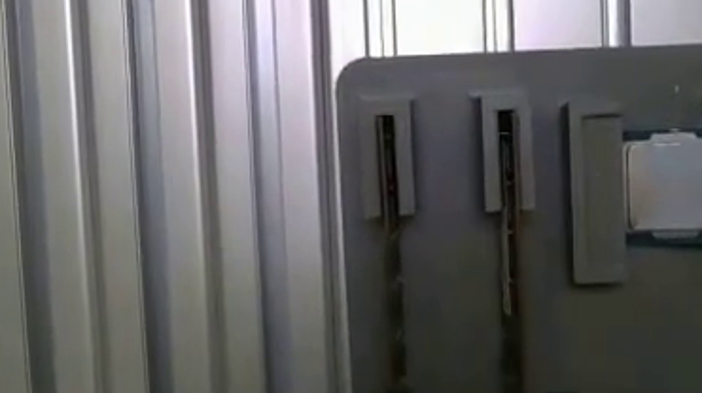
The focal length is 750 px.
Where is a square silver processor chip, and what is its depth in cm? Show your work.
Position in the image: (676, 170)
Endpoints: (678, 131), (678, 237)
Size in the image = 237 - 131 = 106 px
Real size ≈ 3.3 cm
Distance = focal length × real size / size in the image = 750 × 3.3 / 106 = 23.3 cm
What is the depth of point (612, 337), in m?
0.243
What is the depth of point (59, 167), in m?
0.246
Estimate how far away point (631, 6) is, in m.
0.246
